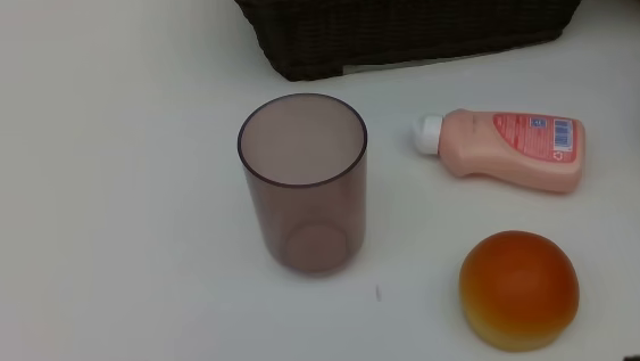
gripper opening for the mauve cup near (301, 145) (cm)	6.3
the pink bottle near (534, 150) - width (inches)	1.7
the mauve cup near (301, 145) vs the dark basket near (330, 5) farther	dark basket
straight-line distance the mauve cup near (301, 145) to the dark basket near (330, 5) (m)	0.126
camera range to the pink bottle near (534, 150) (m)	0.447
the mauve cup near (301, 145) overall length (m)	0.106
